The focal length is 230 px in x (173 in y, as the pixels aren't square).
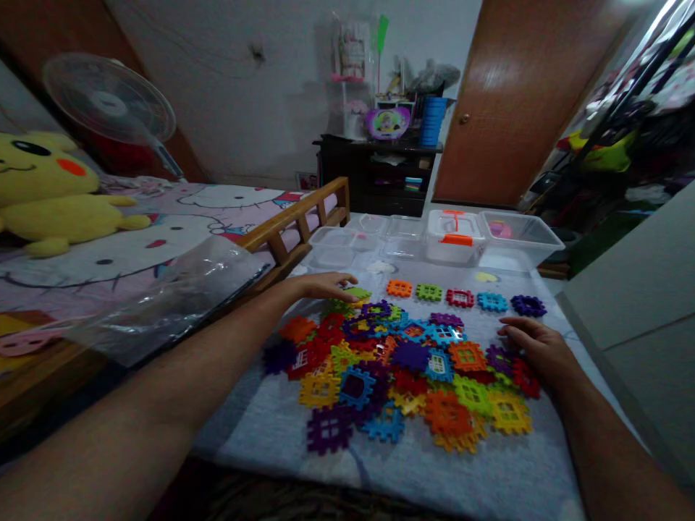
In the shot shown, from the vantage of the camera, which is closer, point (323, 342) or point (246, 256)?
point (323, 342)

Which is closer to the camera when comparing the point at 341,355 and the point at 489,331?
the point at 341,355

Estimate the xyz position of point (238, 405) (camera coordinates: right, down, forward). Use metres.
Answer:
(-0.142, 0.257, 0.333)

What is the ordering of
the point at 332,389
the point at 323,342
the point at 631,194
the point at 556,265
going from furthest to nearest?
the point at 556,265, the point at 631,194, the point at 323,342, the point at 332,389

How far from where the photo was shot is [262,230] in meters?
0.604

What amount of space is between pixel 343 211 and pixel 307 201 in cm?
38.8

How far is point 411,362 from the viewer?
30.4cm

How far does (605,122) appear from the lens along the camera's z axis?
666mm

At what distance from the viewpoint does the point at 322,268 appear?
58.4 cm

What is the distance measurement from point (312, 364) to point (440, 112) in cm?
191.6

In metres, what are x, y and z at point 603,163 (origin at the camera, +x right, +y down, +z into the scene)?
(1.461, -0.744, 1.059)

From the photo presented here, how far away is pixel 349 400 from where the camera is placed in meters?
0.300

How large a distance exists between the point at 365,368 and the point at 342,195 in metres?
1.001

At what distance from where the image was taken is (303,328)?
0.418m

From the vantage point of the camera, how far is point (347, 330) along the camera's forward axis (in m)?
0.383

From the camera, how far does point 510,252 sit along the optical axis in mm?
581

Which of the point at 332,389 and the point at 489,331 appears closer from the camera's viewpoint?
the point at 332,389

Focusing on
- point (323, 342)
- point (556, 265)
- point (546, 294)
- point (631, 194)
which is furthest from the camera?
point (556, 265)

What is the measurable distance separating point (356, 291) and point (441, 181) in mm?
2378

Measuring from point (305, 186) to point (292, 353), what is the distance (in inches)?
99.14

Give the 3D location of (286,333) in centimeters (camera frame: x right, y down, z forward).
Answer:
(-10.1, 16.7, 41.4)

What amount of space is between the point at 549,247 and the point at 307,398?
59.2cm

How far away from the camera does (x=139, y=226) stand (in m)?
0.936
